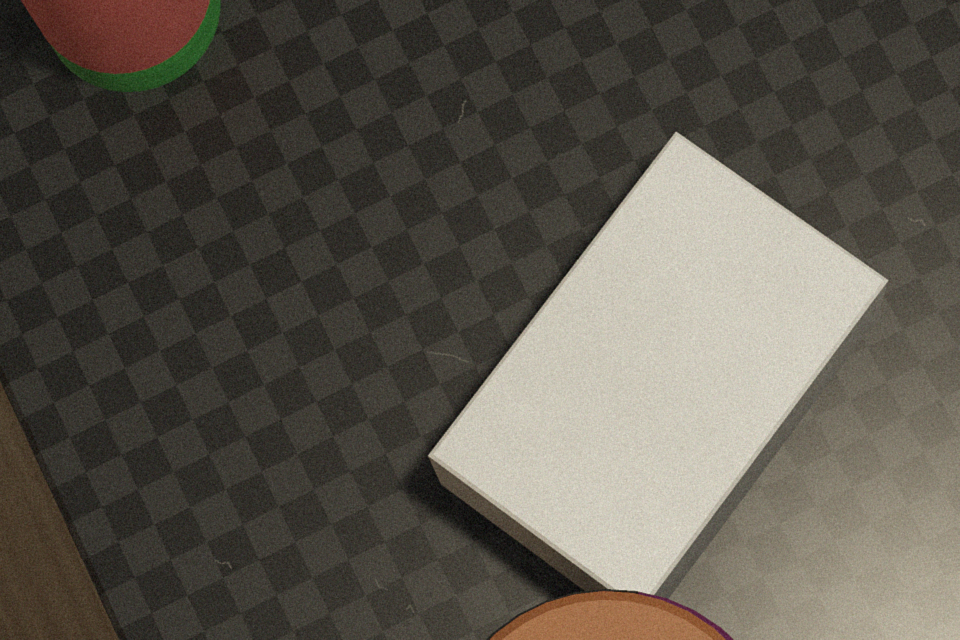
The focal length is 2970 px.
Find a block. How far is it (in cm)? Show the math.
Position in the image: (659, 377)
Edge pixels: (530, 550), (785, 208)
Apparent span = sqrt((785 - 530)**2 + (550 - 208)**2) = 427 px
Actual span ~ 9.7 cm
Depth = focal length * actual span / apparent span = 2970 * 9.7 / 427 = 67.5 cm
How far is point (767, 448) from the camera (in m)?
0.669
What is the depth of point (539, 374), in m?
0.665
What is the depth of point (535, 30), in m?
0.725
